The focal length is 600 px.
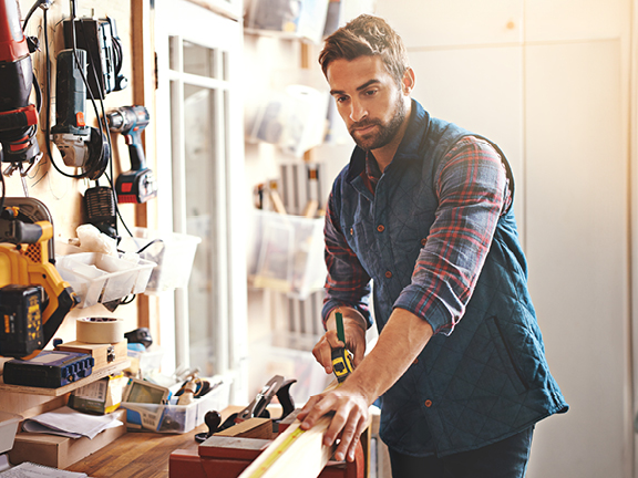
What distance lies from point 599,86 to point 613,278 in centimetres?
76

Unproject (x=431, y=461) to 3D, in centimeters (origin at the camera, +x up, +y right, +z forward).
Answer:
(-51, 26, 137)

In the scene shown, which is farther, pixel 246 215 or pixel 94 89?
pixel 246 215

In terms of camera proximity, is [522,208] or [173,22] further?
[522,208]

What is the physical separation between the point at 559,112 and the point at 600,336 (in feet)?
3.02

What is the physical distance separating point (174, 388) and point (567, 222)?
1.67 meters

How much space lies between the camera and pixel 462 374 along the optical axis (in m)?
1.29

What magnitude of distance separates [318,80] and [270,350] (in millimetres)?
1365

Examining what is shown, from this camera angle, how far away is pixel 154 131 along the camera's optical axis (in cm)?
195

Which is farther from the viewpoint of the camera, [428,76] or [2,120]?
[428,76]

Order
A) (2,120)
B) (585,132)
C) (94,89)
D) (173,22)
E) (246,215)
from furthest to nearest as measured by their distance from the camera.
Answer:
(246,215)
(585,132)
(173,22)
(94,89)
(2,120)

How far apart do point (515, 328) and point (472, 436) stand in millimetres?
248

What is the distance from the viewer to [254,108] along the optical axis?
9.14 feet

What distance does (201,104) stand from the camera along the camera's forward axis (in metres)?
2.39

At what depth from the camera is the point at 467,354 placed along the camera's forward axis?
50.7 inches

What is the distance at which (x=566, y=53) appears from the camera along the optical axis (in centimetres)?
237

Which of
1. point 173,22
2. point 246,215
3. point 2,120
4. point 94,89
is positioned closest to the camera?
point 2,120

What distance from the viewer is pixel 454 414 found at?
1289 mm

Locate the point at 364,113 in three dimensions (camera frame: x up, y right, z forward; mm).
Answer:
(273, 100, 1306)

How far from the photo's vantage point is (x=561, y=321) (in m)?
2.46

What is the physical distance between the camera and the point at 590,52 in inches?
92.4

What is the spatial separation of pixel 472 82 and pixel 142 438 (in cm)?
183

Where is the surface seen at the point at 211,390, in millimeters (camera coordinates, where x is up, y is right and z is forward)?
(-436, -312, 1737)
